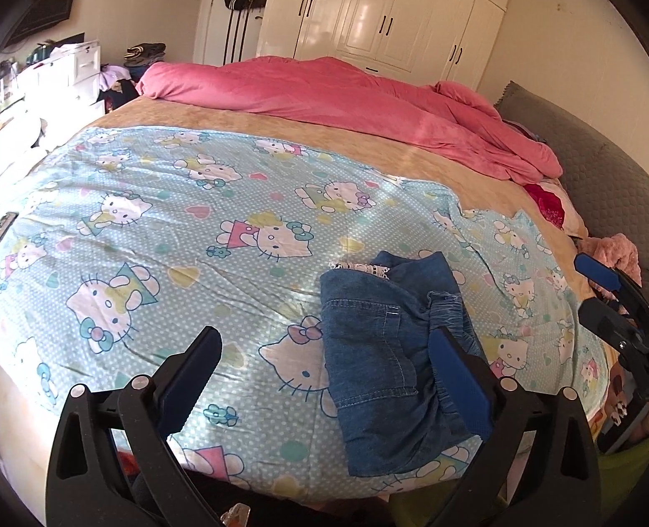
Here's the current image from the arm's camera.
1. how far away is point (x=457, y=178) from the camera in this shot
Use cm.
About 66.2 cm.
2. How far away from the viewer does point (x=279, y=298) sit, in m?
It's about 0.265 m away.
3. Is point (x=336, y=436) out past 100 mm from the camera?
Yes
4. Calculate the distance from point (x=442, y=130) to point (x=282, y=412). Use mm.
Straight line: 935 mm.
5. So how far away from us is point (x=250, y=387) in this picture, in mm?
About 195 mm from the camera.
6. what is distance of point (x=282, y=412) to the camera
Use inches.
The camera is 7.4 in from point (x=282, y=412).
